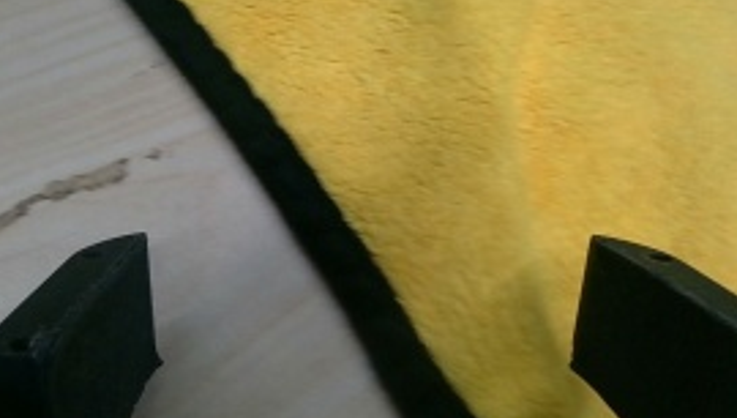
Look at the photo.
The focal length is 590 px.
> What's the camera depth reading for the point at <511, 301>?
121 mm
> distance from camera to the point at <287, 181>?
126 mm
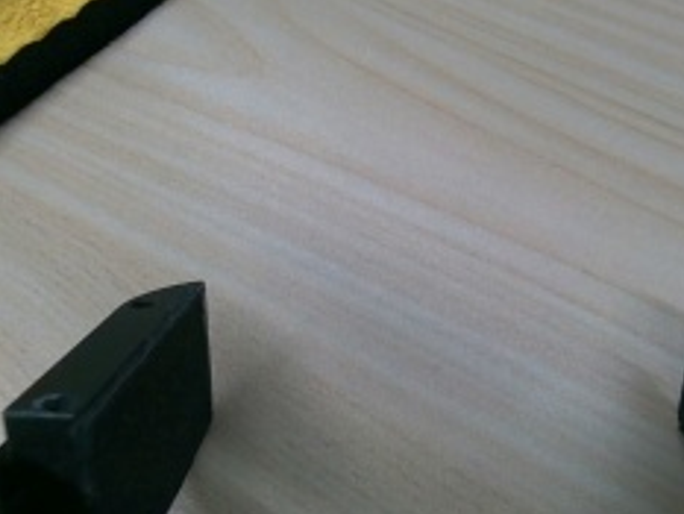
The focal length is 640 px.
> What's the camera depth reading for the point at <653, 127>?
131 mm
> distance from camera to the point at <667, 127>?
131 mm
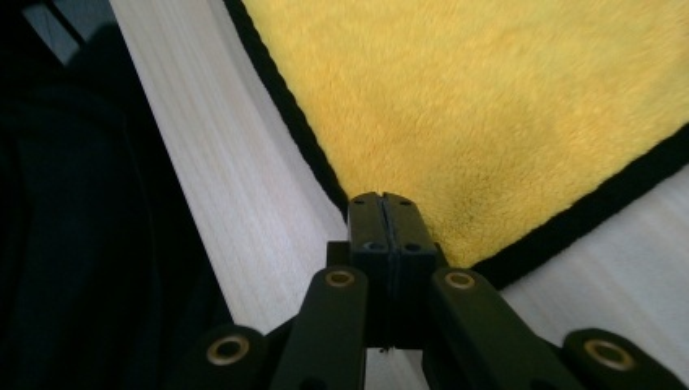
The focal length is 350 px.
> What's the camera depth reading for the point at <255, 223>?
130 mm
> distance from camera to the point at <25, 116>?
249 mm
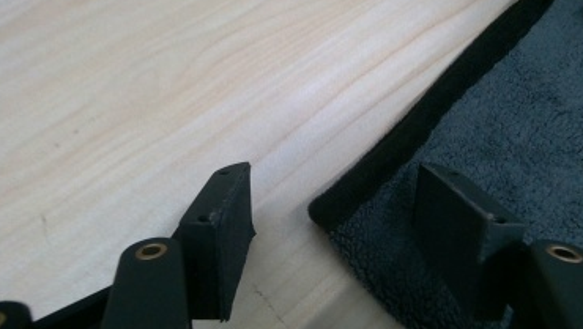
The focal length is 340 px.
> What's the camera depth reading for the point at <519, 287>?
63 mm
> distance from camera to the point at <571, 52>?
127 mm
